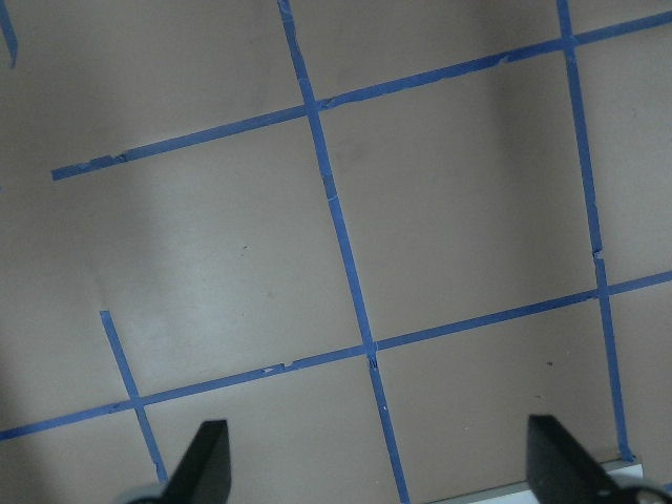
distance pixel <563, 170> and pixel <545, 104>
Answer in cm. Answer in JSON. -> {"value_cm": 6.4}
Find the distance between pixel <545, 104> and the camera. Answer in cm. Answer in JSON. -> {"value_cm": 44.6}
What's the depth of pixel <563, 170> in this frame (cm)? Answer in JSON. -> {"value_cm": 45.9}
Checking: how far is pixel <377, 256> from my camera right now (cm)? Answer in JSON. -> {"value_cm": 47.4}
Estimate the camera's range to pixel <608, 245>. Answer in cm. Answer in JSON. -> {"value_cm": 47.4}
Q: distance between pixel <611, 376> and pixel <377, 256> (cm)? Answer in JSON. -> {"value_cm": 27.5}
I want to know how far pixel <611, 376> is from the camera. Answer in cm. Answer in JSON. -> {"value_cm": 50.2}
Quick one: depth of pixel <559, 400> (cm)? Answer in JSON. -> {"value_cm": 50.8}
